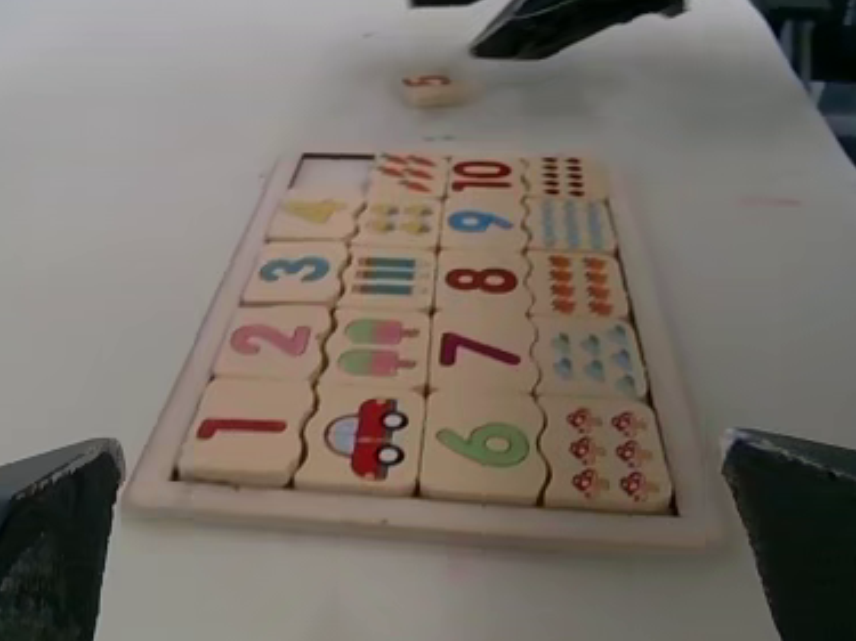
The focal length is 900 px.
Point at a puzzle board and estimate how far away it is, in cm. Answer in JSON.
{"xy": [434, 359], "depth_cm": 24.1}
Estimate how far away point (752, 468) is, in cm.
9.8
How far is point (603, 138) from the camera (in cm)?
36.6
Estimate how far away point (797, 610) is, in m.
0.088
